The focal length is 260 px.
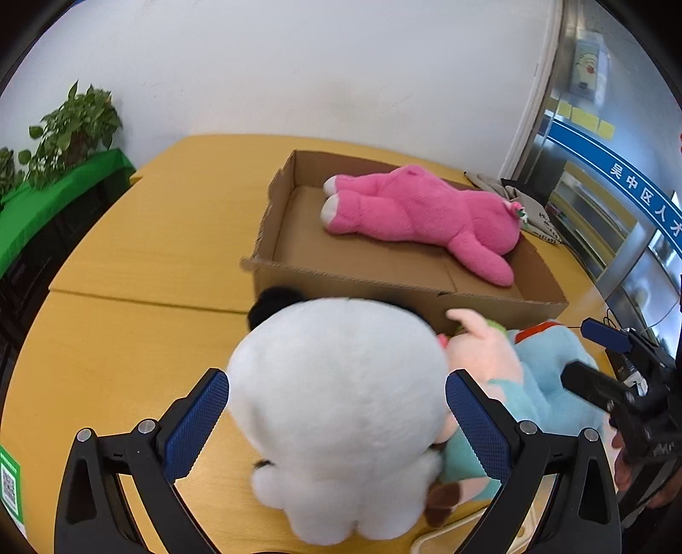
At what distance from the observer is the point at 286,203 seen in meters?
0.435

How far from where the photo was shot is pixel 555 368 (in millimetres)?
204

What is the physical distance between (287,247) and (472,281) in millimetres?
295

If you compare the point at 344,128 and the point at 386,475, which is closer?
the point at 386,475

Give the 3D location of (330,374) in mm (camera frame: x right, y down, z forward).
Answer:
(-4, 43, 137)

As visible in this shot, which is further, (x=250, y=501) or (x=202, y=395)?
(x=250, y=501)

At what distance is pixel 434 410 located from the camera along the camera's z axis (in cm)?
14.2

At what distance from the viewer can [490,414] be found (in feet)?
0.232

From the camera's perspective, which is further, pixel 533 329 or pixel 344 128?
pixel 344 128

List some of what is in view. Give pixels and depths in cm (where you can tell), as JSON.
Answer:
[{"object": "white panda plush", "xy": [341, 409], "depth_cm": 12.9}, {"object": "green-covered shelf", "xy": [59, 187]}, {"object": "open cardboard box", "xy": [353, 283], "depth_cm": 22.3}, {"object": "pink plush", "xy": [421, 217], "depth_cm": 36.3}]

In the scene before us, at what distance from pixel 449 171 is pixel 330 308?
95.8cm

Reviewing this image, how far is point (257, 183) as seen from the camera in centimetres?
49.8

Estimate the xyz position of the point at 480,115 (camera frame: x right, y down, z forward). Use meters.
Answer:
(0.560, -0.698, 0.734)

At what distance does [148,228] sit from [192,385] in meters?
0.301

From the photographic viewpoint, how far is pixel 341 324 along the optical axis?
156 millimetres

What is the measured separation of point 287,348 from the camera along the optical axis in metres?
0.147

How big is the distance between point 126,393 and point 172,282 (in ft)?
0.508

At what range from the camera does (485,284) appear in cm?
38.9
